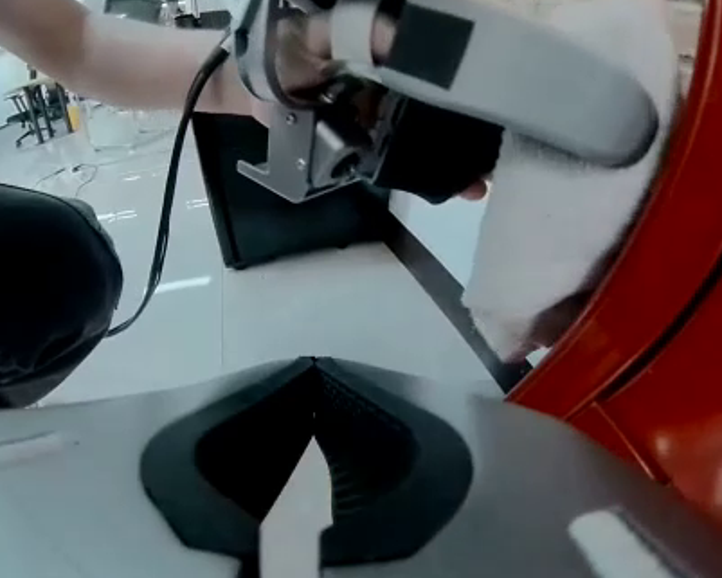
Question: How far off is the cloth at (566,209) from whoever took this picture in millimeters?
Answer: 83 mm.

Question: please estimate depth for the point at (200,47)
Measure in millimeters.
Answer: 111 mm.

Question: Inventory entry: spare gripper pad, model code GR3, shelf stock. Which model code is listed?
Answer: The listed model code is GR3.

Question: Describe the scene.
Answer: A wide-angle view from a gripper shows a bare arm holding or wearing a grey and black device with a cable, beside a white cloth-like item. A curved, glossy red-orange surface fills the right side. Behind is a shiny pale floor, with a dark panel and some furniture in the background.

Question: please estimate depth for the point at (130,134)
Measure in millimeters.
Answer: 1360 mm.

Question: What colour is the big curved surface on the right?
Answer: Red-orange

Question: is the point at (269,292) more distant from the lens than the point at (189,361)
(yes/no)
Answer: Yes.

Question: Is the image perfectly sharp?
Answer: No, it's somewhat blurry

